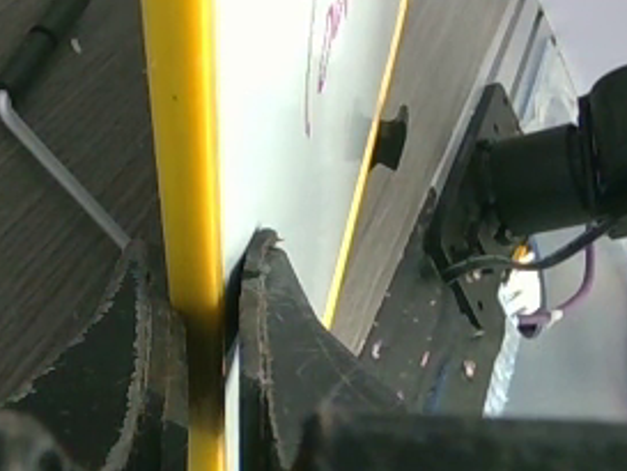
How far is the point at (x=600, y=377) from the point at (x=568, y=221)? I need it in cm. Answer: about 21.5 centimeters
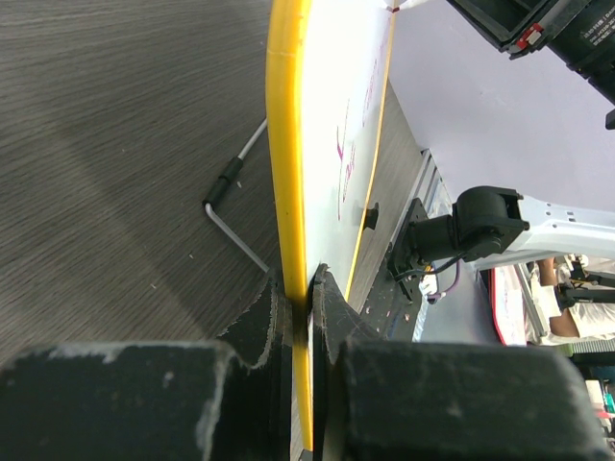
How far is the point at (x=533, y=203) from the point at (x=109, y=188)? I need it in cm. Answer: about 48.9 centimeters
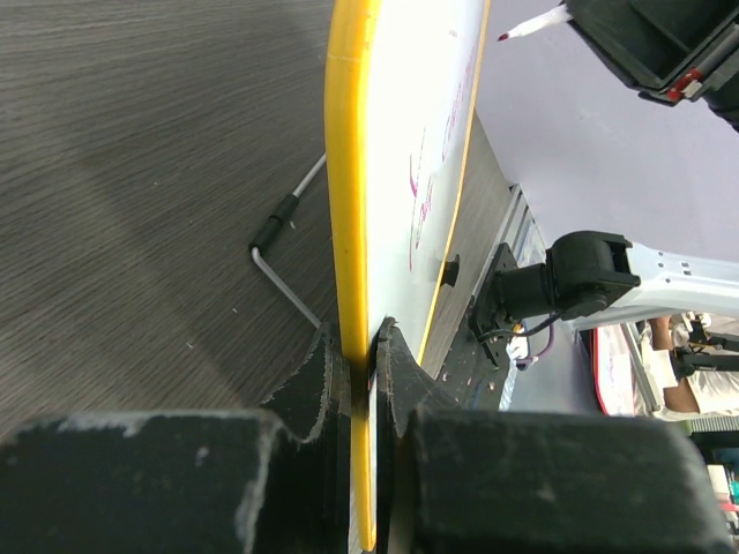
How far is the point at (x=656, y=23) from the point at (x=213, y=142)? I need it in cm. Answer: about 27.8 centimeters
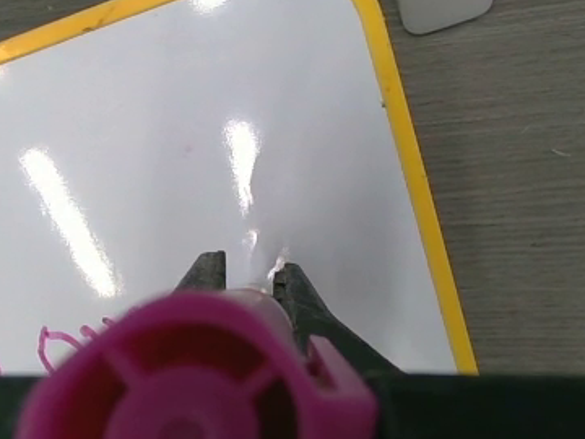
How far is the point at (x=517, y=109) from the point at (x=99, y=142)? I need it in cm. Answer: about 21.1 centimeters
